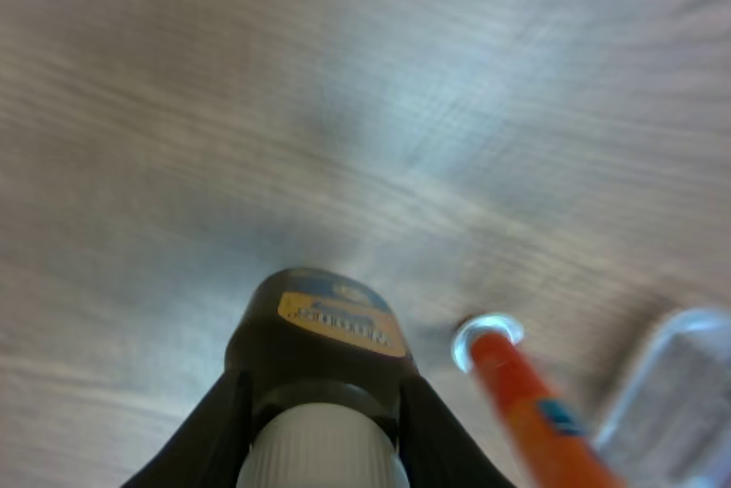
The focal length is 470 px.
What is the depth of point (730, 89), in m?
0.22
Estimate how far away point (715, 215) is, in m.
0.24
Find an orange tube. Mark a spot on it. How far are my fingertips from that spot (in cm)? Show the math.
Where the fingertips would meet: pixel (318, 395), depth ≈ 9.5 cm
Orange tube: pixel (560, 458), depth ≈ 16.5 cm
Ahead = object depth - fingertip depth = 16.5 - 9.5 = 7.0 cm
Right of the fingertips ≈ 8.5 cm
Down from the fingertips ≈ 4.7 cm
Distance = √(ahead² + right² + down²) = √(7.0² + 8.5² + 4.7²) = 12.0 cm
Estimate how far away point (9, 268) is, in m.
0.24
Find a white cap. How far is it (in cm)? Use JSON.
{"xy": [323, 446], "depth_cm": 7.2}
